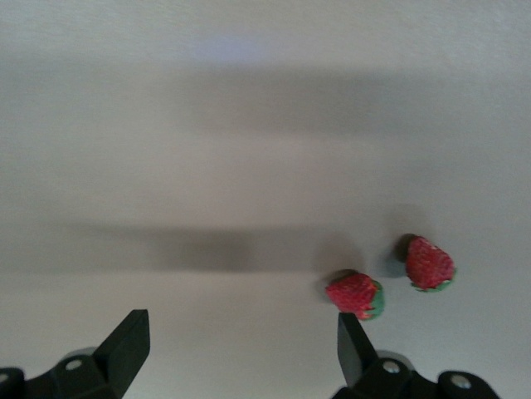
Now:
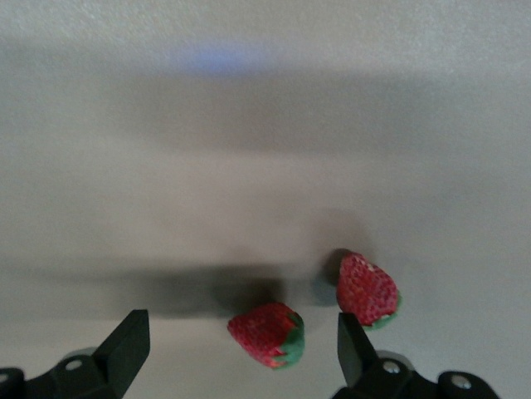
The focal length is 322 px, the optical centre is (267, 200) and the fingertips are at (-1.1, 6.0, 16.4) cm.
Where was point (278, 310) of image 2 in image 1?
[365, 279]
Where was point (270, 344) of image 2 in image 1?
[362, 302]
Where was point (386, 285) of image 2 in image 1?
[445, 259]
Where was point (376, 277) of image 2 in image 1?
[438, 253]
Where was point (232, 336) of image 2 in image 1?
[331, 297]
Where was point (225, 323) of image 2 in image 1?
[321, 289]
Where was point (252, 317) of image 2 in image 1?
[346, 283]
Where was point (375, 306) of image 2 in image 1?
[439, 273]
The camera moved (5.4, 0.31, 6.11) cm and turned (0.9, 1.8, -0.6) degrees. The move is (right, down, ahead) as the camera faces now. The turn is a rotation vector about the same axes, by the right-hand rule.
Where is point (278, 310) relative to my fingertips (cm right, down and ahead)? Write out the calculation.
Same point in image 1: (365, 279)
Lens distortion: small
With the camera's turn undone = (365, 279) rotated by (-0.9, -1.8, 0.6) degrees = (354, 285)
Parallax in x = 354 − 278 = 76 px
Pixels from centre = 354 − 267 = 87 px
Depth = (focal length × move right − pixels from centre × move ahead) ÷ parallax = (322 × 5.4 − 87 × 6.11) ÷ 76 = (1738.8 − 531.57) ÷ 76 = 1207.23 ÷ 76 = 15.9 cm
Right of the camera = (x − centre x) × depth ÷ focal length = (278 − 267) × 15.9 ÷ 322 = 0.5 cm
Down from the camera = (y − centre y) × depth ÷ focal length = (310 − 200) × 15.9 ÷ 322 = 5.4 cm
From the fingertips = (right, down, depth) − fingertips = (0.5, 5.4, 15.9) − (-1.1, 6.0, 16.4) = (1.6, -0.6, -0.5) cm
Is that point where the fingertips would close? yes
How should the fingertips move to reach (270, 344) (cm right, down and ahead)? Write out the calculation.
Same point in image 1: (362, 302)
Lens distortion: small
With the camera's turn undone = (362, 302) rotated by (-0.9, -1.8, 0.6) degrees = (350, 308)
Parallax in x = 350 − 270 = 80 px
Pixels from centre = 350 − 267 = 83 px
Depth = (focal length × move right − pixels from centre × move ahead) ÷ parallax = (322 × 5.4 − 83 × 6.11) ÷ 80 = (1738.8 − 507.13) ÷ 80 = 1231.67 ÷ 80 = 15.4 cm
Right of the camera = (x − centre x) × depth ÷ focal length = (270 − 267) × 15.4 ÷ 322 = 0.1 cm
Down from the camera = (y − centre y) × depth ÷ focal length = (344 − 200) × 15.4 ÷ 322 = 6.9 cm
From the fingertips = (right, down, depth) − fingertips = (0.1, 6.9, 15.4) − (-1.1, 6.0, 16.4) = (1.2, 0.9, -1.0) cm
Is that point where the fingertips would close? yes
